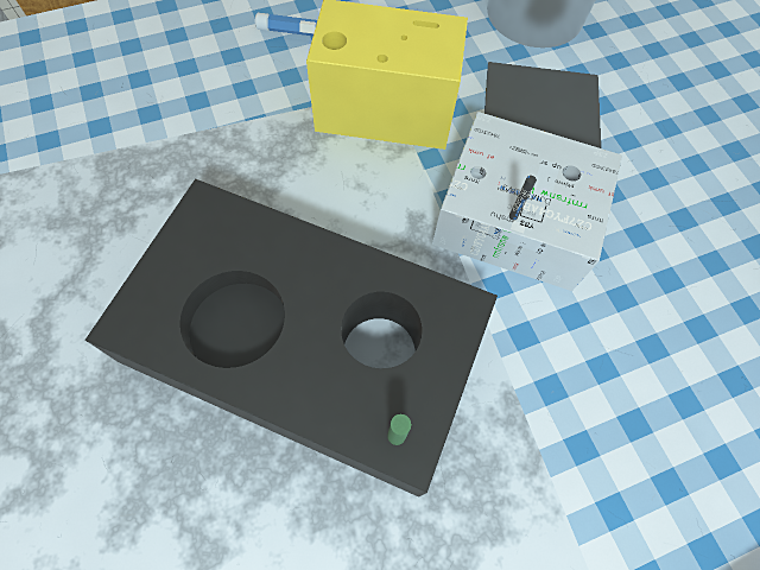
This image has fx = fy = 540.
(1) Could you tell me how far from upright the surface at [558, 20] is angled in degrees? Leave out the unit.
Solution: 3
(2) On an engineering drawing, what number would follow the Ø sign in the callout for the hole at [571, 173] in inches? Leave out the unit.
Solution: 0.4
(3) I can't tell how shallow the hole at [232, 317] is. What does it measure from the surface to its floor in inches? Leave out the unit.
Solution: 0.6
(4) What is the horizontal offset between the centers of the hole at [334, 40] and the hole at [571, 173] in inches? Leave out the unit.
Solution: 5.7
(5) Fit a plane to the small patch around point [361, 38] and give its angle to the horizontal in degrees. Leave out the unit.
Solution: 0
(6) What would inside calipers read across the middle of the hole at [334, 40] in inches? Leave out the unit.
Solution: 0.5
